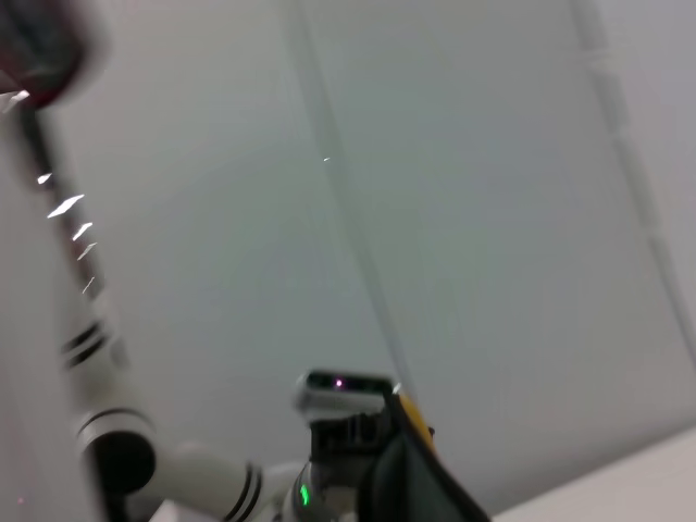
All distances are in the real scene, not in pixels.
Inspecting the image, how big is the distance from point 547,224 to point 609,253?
0.324 ft

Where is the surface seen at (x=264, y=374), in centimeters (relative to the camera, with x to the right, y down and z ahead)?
(-13.5, 16.6, 97.8)

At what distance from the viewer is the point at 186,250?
974 mm

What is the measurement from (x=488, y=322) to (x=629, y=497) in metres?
0.303

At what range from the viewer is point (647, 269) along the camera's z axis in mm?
965

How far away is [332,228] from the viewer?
96.7 cm

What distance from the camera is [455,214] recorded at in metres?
0.964

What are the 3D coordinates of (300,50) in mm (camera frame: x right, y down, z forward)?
(-79, -308, 959)

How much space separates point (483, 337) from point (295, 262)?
29.7cm

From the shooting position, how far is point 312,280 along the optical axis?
3.180 feet

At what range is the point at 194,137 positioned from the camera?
0.971 meters

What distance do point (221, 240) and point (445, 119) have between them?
374 millimetres

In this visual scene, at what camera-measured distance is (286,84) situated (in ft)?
3.156

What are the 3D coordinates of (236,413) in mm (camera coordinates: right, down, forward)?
(-177, 226, 985)

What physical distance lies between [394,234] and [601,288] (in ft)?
1.020

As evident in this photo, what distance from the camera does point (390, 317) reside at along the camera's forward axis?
96.8 cm

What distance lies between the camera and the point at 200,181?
38.26 inches

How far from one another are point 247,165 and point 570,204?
18.71 inches
